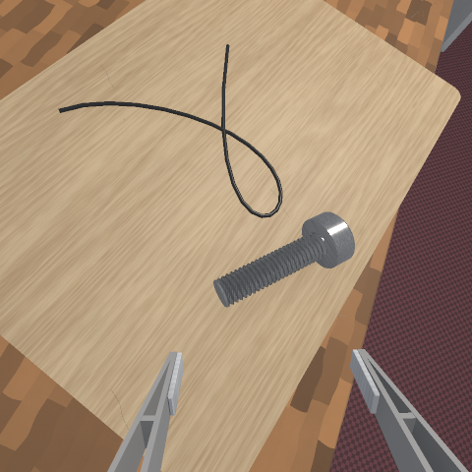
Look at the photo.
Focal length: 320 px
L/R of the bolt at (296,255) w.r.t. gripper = Right
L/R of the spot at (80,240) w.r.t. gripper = Left
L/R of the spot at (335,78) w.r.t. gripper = Right
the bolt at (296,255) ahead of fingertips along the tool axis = 0.103 metres
